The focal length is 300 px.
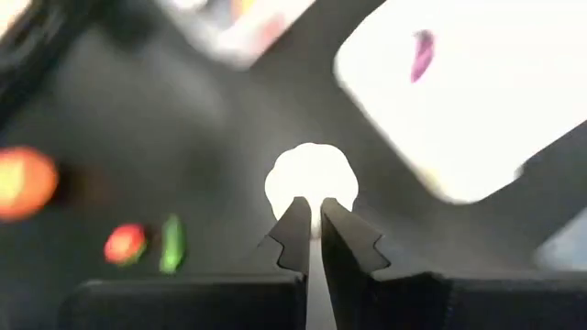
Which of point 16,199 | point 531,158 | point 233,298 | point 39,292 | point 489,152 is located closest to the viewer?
point 233,298

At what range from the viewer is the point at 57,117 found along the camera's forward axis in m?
0.401

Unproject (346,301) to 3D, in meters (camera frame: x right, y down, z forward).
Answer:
(0.013, 0.033, 0.071)

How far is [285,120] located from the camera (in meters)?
0.303

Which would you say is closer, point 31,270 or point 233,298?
point 233,298

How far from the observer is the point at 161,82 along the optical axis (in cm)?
35.4

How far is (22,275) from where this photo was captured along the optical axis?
0.390m

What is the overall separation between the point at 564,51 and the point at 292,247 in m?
0.275

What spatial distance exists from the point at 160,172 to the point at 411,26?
29.6 cm

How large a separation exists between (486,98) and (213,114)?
0.260 m

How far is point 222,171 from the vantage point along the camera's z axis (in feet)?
1.045

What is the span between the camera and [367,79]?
0.206 metres

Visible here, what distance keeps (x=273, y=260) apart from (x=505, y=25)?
0.286 metres

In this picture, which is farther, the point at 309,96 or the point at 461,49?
the point at 309,96

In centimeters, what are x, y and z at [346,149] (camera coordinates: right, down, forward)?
(5.1, -1.4, 28.4)

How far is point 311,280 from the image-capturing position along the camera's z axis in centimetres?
28.2

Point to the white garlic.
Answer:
[312,184]

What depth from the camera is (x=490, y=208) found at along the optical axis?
24.7 cm
